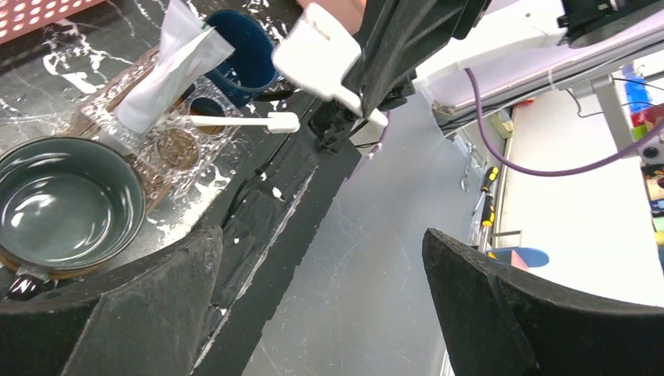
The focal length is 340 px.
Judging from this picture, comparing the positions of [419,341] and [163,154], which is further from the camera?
[419,341]

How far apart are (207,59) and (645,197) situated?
291.7 centimetres

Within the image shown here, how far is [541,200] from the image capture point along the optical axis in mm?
2662

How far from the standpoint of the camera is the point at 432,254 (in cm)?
13.3

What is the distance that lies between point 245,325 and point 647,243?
2.60 m

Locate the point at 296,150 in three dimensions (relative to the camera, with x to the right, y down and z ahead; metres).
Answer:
(-0.045, -0.061, 0.515)

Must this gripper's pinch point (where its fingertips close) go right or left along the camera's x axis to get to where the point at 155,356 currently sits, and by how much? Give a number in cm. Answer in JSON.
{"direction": "left", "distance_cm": 4.4}

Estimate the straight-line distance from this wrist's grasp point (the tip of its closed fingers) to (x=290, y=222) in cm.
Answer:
33.1

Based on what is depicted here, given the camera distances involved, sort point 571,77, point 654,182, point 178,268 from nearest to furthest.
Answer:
point 178,268 < point 571,77 < point 654,182

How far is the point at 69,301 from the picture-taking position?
0.06m

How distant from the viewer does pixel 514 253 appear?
6.279 feet

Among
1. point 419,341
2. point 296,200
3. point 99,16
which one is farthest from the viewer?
point 419,341

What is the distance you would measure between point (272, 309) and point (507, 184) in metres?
3.07

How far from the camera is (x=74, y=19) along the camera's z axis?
346 millimetres

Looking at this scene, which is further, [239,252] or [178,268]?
[239,252]

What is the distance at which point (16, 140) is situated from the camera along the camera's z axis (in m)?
0.30

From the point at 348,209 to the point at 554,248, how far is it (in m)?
2.39

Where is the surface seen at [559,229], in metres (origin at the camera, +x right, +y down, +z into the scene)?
(1.680, 0.277, 2.409)

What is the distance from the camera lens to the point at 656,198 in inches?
87.15

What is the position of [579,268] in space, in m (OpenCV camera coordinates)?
(1.633, 0.495, 2.150)

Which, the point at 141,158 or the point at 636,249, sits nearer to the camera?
the point at 141,158

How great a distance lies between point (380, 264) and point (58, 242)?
448mm

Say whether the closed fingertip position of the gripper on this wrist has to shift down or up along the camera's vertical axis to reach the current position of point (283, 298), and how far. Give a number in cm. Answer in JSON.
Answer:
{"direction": "down", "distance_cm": 12.3}

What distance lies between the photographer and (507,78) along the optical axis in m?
0.73

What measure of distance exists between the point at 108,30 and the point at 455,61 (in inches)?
16.65

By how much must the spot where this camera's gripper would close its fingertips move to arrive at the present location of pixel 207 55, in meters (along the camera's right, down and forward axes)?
(-0.085, -0.118, 0.098)

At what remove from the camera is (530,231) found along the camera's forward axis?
8.344 feet
